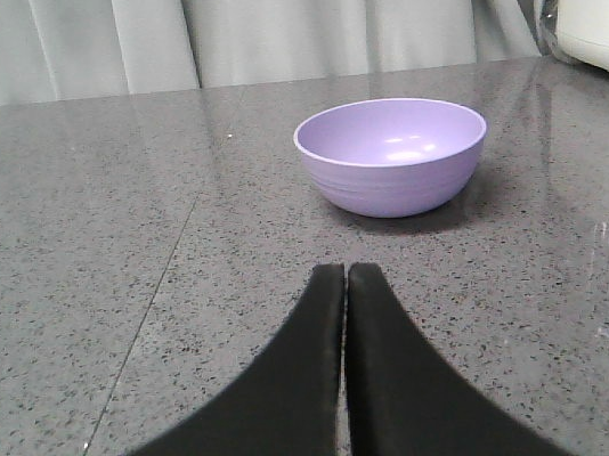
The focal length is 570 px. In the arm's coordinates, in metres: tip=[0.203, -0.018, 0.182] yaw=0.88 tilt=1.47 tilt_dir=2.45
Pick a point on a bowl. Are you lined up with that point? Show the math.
Bowl: at (391, 154)
Going straight down, the gripper lands: below the image
Error right in the image ≈ 0.036 m
Error up in the image ≈ 0.310 m
Image right, in the arm's axes = (cos(yaw), sin(yaw)) = (cos(0.88), sin(0.88)) = (0.637, 0.771)
Image up, in the arm's axes = (-sin(yaw), cos(yaw)) = (-0.771, 0.637)
Move = error right × image right + error up × image up = 0.036 × (0.637, 0.771) + 0.310 × (-0.771, 0.637) = (-0.216, 0.225) m
Goal = tip + move = (0.203, -0.018) + (-0.216, 0.225) = (-0.013, 0.207) m
Length of the move = √((-0.216)² + 0.225²) = 0.312 m
Lined up (within 0.02 m)? 0.312 ≥ 0.02, so no
